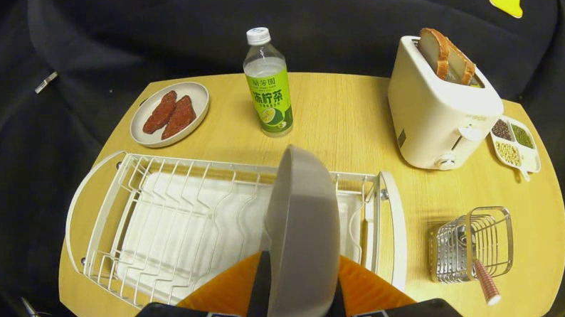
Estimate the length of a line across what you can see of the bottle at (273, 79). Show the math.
Physical size: about 5.7 cm
Edge pixels: (248, 86), (288, 75)
Size in the image = sqrt((288 - 248)^2 + (86 - 75)^2) = 41 px
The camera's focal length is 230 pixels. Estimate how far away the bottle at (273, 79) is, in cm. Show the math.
Depth = focal length * physical size / size in the image = 230 * 5.7 / 41 = 32.0 cm
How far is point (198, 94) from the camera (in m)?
0.469
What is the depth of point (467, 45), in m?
0.427
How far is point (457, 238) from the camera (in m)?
0.225
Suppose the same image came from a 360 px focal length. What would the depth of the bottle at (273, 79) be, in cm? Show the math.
Depth = focal length * physical size / size in the image = 360 * 5.7 / 41 = 50.0 cm
